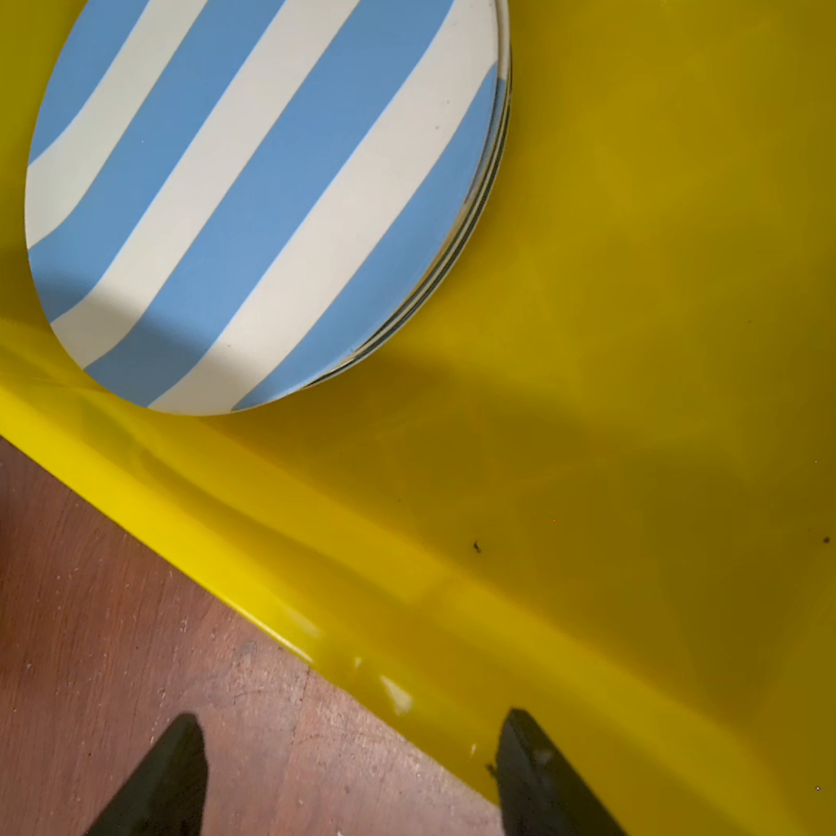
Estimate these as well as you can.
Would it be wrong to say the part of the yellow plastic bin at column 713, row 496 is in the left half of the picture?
Yes.

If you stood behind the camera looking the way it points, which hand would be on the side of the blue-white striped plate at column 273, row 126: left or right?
Left.

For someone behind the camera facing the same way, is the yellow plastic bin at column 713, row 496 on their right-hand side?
Yes.

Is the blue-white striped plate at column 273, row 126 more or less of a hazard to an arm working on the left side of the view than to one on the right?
More.

